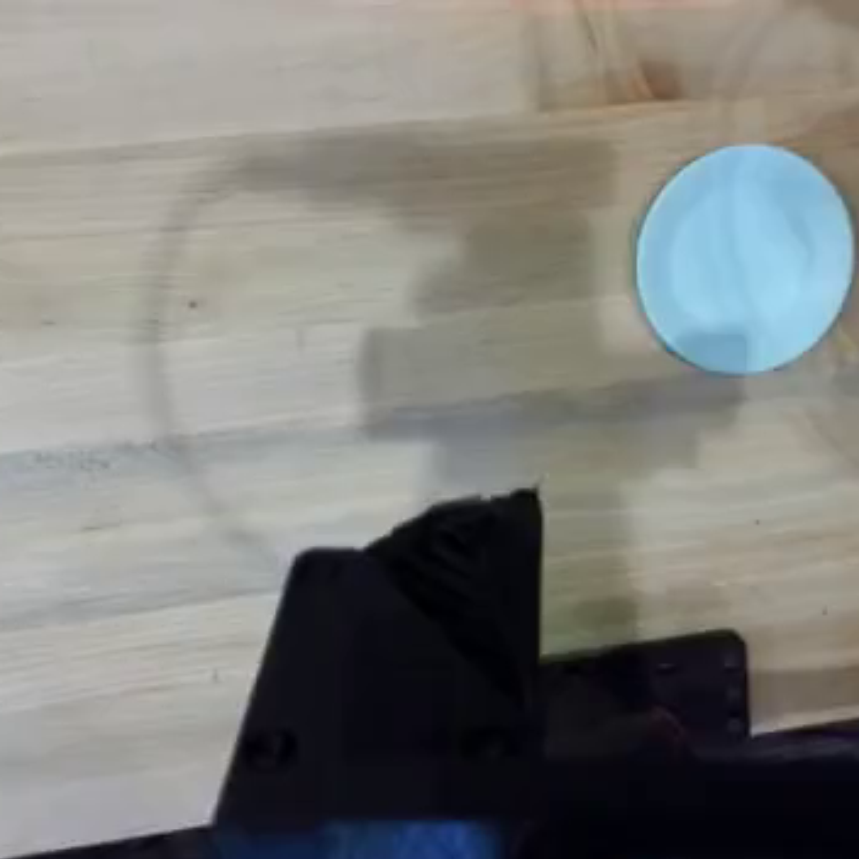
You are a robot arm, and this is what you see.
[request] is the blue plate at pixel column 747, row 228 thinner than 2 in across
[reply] No.
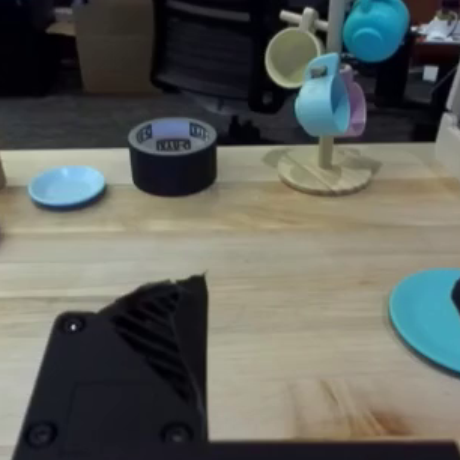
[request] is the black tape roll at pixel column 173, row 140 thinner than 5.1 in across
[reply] Yes.
